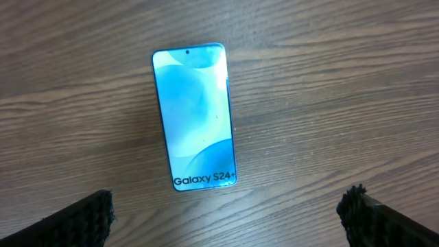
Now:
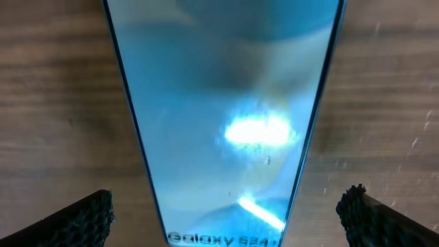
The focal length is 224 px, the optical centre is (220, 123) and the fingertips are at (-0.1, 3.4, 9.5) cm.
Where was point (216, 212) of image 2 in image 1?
[198, 156]
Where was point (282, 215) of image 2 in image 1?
[231, 151]
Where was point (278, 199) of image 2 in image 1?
[226, 139]
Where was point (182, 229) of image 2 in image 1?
[182, 174]
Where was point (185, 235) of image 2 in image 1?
[184, 179]
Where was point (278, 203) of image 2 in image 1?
[227, 142]
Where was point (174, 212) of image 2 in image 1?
[177, 159]
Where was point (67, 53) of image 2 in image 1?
[133, 82]
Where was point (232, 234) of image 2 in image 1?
[209, 173]
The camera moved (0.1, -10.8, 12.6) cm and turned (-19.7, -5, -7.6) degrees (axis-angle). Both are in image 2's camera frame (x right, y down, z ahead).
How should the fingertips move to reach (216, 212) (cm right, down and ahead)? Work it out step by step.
Same point in image 1: (198, 156)
Lens distortion: small
Corrected for the turn = (198, 156) rotated by (19.7, 5, 7.6) degrees = (219, 76)
Disparity in y = 76 − 212 = -136 px
Pixels from centre = 76 − 123 = -47 px
Depth = (focal length × move down − pixels from centre × move ahead) / disparity = (224 × (-10.8) − (-47) × 12.6) / (-136) = (-2419.2 − (-592.2)) / (-136) = -1827 / (-136) = 13.4 cm
Right of the camera = (x − centre x) × depth / focal length = (216 − 220) × 13.4 / 224 = -0.2 cm
Down from the camera = (y − centre y) × depth / focal length = (212 − 123) × 13.4 / 224 = 5.3 cm
From the fingertips = (right, down, depth) − fingertips = (-0.2, 5.3, 13.4) − (-0.1, 3.4, 9.5) = (-0.1, 1.9, 3.9) cm
Between the fingers? no
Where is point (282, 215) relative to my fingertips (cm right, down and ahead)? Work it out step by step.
Same point in image 1: (231, 151)
Lens distortion: small
Corrected for the turn = (231, 151) rotated by (19.7, 5, 7.6) degrees = (253, 76)
Disparity in y = 76 − 215 = -139 px
Pixels from centre = 76 − 123 = -47 px
Depth = (focal length × move down − pixels from centre × move ahead) / disparity = (224 × (-10.8) − (-47) × 12.6) / (-139) = (-2419.2 − (-592.2)) / (-139) = -1827 / (-139) = 13.1 cm
Right of the camera = (x − centre x) × depth / focal length = (282 − 220) × 13.1 / 224 = 3.6 cm
Down from the camera = (y − centre y) × depth / focal length = (215 − 123) × 13.1 / 224 = 5.4 cm
From the fingertips = (right, down, depth) − fingertips = (3.6, 5.4, 13.1) − (-0.1, 3.4, 9.5) = (3.7, 2.0, 3.6) cm
Between the fingers? no
